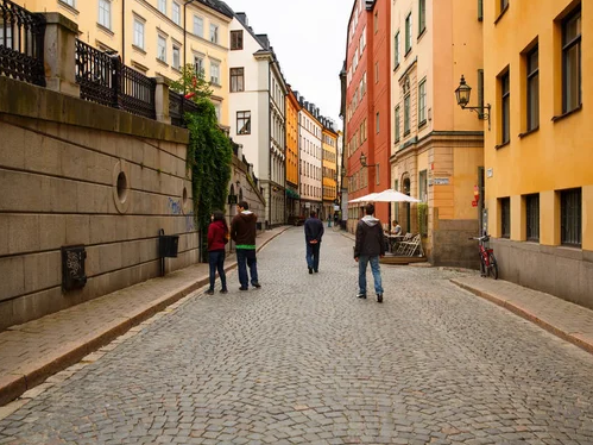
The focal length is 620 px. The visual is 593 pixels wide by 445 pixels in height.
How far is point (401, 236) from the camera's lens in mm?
23186

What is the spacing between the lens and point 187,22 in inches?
1826

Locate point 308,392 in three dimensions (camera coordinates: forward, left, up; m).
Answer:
(5.17, -0.10, -1.41)

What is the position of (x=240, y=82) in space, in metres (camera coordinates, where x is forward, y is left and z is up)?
(56.14, 5.04, 12.61)

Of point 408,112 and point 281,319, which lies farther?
point 408,112

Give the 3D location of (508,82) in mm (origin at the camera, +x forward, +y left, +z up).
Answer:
(15180, -5227, 3450)

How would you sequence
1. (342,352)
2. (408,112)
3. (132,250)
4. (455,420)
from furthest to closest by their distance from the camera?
(408,112), (132,250), (342,352), (455,420)

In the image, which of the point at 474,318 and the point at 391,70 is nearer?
the point at 474,318

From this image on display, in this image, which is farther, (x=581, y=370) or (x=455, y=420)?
(x=581, y=370)

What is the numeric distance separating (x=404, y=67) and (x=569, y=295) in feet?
56.1

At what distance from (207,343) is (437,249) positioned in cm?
1360

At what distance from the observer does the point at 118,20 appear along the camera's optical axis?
35.2 meters

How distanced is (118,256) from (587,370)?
7.89 meters

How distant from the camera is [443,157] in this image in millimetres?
20058

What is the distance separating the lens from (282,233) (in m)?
46.2

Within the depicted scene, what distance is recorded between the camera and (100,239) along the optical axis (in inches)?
404

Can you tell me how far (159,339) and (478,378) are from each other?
3.88 meters

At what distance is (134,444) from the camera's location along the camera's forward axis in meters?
4.03

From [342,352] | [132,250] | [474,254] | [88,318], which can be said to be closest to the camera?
[342,352]

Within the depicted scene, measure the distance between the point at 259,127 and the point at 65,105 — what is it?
1901 inches

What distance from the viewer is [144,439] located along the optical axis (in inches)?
162

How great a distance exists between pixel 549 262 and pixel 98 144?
8267mm

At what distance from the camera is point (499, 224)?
50.5ft
